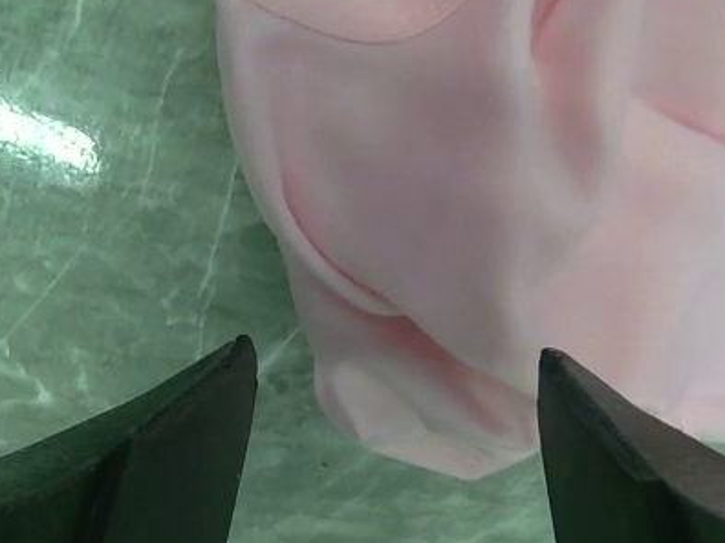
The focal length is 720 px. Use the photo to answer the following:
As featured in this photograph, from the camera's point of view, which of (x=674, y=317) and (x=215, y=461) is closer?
(x=215, y=461)

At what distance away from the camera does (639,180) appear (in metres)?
0.22

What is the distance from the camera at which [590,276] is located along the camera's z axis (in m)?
0.23

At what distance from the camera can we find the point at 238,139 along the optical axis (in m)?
0.20

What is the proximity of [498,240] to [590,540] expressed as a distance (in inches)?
4.55

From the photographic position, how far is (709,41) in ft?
0.69

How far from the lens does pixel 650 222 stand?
0.23 m

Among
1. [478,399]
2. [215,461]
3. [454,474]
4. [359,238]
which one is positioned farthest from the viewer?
[454,474]

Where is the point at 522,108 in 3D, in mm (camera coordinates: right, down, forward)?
(44, -45, 194)

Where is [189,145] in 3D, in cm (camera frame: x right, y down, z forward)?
(-4.8, -3.5, 20.4)

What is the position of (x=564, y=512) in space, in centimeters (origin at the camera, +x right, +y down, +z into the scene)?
(3.4, 4.1, 11.9)

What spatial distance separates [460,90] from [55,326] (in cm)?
13.5

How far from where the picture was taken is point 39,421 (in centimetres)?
22.8

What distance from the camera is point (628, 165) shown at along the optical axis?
0.22m

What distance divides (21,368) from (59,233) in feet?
0.15

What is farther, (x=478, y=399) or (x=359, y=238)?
(x=478, y=399)

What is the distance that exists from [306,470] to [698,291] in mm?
153

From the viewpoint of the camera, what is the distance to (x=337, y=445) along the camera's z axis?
0.25 metres

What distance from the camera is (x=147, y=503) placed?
9.5 centimetres

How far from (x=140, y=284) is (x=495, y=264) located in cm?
10.5

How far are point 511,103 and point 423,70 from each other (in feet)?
0.08

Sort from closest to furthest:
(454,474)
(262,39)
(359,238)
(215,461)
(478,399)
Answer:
1. (215,461)
2. (262,39)
3. (359,238)
4. (478,399)
5. (454,474)

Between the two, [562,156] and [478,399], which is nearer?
[562,156]
